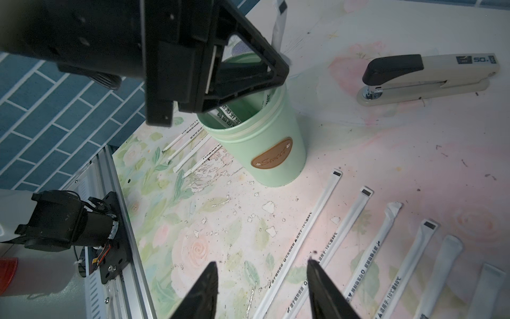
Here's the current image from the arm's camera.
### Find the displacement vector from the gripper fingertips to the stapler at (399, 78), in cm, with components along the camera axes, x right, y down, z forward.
[19.7, -16.5, 15.5]

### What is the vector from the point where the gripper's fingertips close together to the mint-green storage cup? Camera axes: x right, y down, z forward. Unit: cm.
[0.8, -7.7, 11.5]

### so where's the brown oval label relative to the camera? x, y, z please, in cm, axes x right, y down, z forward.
[2.4, -1.2, 23.5]

